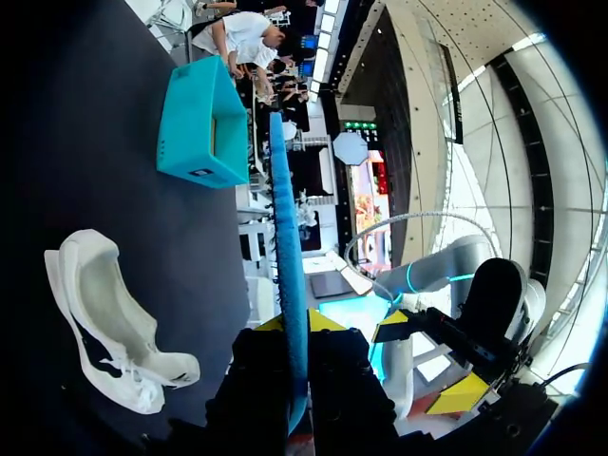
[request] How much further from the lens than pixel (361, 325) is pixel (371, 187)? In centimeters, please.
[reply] 498
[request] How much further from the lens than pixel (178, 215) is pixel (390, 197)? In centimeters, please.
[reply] 604
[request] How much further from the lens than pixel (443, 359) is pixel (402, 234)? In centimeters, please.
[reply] 378
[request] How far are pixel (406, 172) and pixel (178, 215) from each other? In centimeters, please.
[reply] 633
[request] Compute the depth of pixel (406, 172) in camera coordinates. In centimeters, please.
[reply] 540
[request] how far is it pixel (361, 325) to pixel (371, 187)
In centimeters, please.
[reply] 583
